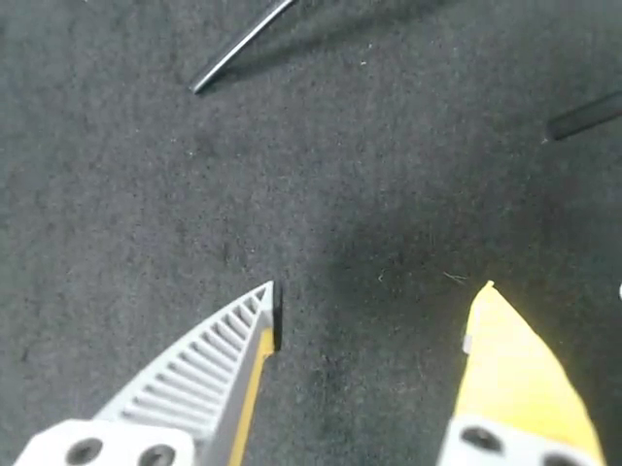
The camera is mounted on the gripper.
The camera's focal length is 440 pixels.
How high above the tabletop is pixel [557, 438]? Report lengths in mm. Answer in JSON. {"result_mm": 82}
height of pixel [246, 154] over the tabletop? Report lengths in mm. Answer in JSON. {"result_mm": 0}
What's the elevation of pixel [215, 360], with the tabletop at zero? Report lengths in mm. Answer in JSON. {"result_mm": 62}
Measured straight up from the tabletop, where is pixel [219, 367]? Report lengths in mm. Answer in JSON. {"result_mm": 64}
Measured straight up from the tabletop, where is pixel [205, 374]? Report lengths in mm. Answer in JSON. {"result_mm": 66}
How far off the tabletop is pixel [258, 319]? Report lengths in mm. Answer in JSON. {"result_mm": 47}
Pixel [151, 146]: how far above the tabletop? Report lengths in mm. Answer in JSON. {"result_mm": 0}
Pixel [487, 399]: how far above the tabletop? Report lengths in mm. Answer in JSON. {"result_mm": 73}
